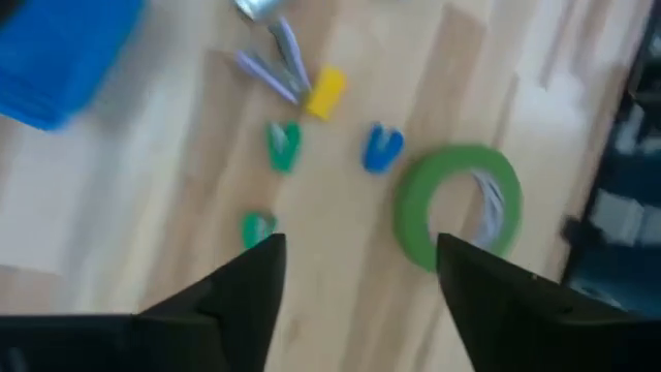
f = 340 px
Question: Between the surface at (x=636, y=82) and the surface at (x=520, y=339), which is further from where the shot was taken?
[1] the surface at (x=636, y=82)
[2] the surface at (x=520, y=339)
Answer: 1

Question: Let me know whether the surface at (x=158, y=175) is farther from the camera than 5 in.
[1] Yes
[2] No
Answer: 1

Question: What is the distance between the camera and the surface at (x=379, y=280)?
[1] 12 in
[2] 26 in
Answer: 1

Question: Length of the straight line joining the surface at (x=38, y=44) and the surface at (x=520, y=339)?
[1] 3 in
[2] 5 in
[3] 8 in
[4] 11 in
Answer: 4

